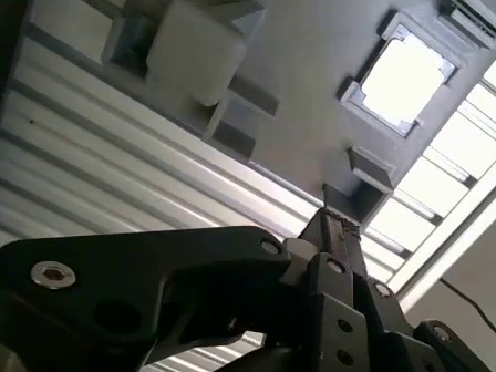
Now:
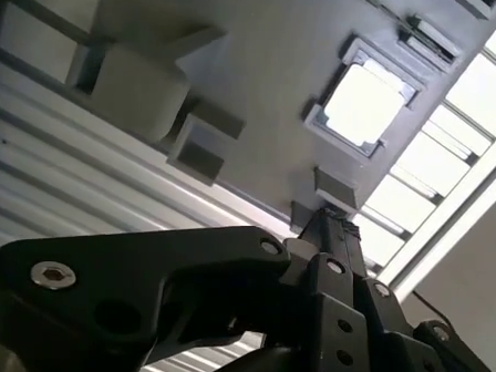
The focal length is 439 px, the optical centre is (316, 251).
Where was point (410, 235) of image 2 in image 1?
[441, 219]
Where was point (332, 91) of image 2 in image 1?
[370, 68]
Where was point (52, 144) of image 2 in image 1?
[79, 124]
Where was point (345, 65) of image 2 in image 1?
[385, 41]
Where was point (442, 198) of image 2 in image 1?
[475, 181]
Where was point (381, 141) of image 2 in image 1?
[417, 120]
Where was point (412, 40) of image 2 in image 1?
[456, 13]
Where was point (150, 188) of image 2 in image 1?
[178, 170]
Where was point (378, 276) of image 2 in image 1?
[405, 262]
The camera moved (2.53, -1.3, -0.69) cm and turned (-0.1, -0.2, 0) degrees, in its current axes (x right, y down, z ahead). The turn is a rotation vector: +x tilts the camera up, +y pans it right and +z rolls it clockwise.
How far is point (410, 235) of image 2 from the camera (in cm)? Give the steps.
In image 1: (441, 219)
Lens distortion: small
With the camera's turn undone = (441, 219) rotated by (0.1, 0.2, 0) degrees = (443, 218)
Disparity in x = 443 - 410 = 33 px
Pixels from centre = 443 - 316 = 127 px
Depth = (focal length × move right - pixels from centre × move ahead) / disparity = (439 × 2.53 - 127 × (-0.69)) / 33 = (1110.67 - (-87.63)) / 33 = 1198.3 / 33 = 36.3 cm
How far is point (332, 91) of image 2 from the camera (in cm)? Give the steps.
In image 1: (370, 68)
Lens distortion: small
With the camera's turn undone = (370, 68) rotated by (0.1, 0.2, 0) degrees = (372, 67)
Disparity in x = 372 - 332 = 40 px
Pixels from centre = 372 - 316 = 56 px
Depth = (focal length × move right - pixels from centre × move ahead) / disparity = (439 × 2.53 - 56 × (-0.69)) / 40 = (1110.67 - (-38.64)) / 40 = 1149.31 / 40 = 28.7 cm
